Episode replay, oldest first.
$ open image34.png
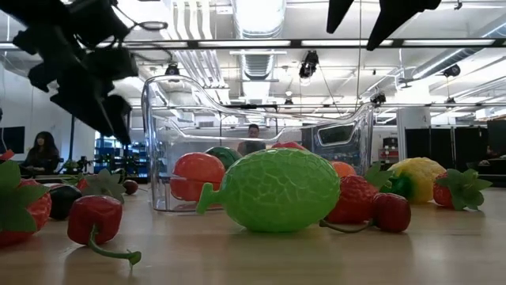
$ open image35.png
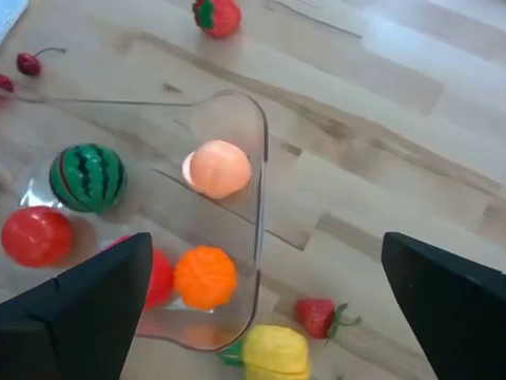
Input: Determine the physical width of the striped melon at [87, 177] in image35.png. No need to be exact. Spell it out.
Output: six centimetres
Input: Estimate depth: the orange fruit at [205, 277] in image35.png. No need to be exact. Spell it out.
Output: twenty-seven centimetres
